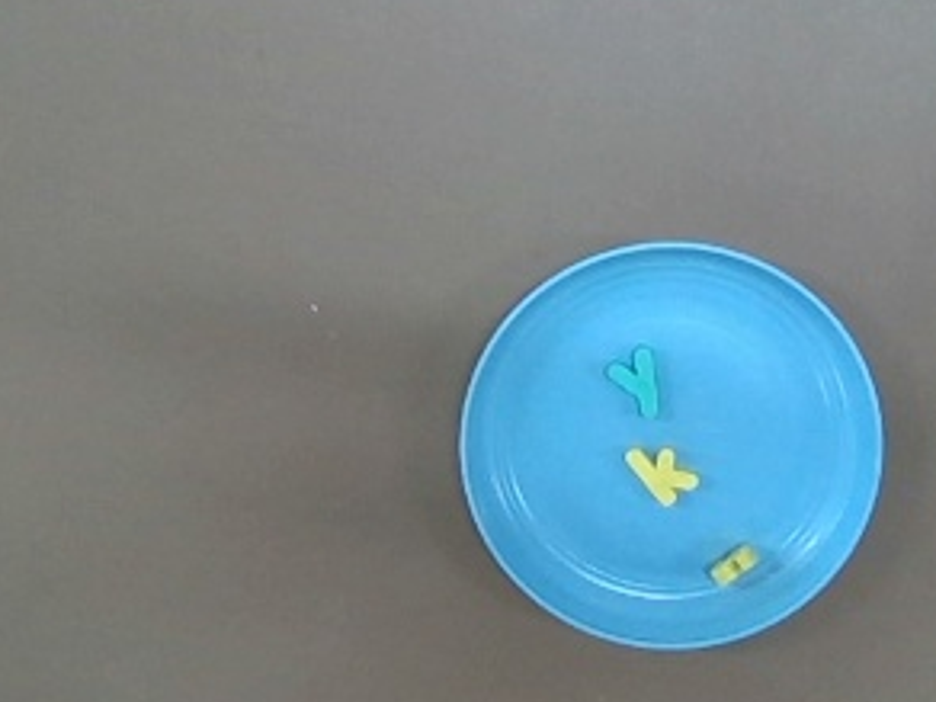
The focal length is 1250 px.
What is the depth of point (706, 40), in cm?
57.9
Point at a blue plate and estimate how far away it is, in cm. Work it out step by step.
Position in the image: (668, 408)
Endpoints: (463, 447), (879, 447)
Apparent size = 879 - 463 = 416 px
True size ~ 19.6 cm
Distance = focal length * true size / apparent size = 1250 * 19.6 / 416 = 58.9 cm
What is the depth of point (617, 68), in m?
0.583
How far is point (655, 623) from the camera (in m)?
0.600
